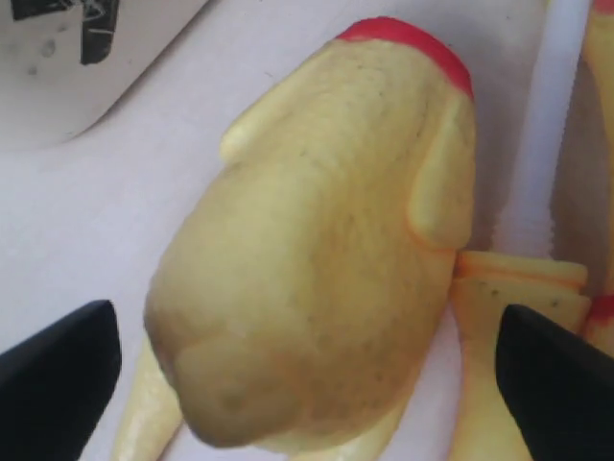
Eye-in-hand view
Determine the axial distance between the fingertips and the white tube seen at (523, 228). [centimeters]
Approx. 3.6 centimeters.
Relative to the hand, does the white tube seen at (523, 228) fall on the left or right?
Right.
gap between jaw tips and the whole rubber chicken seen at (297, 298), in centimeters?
Approx. 2.1 centimeters.
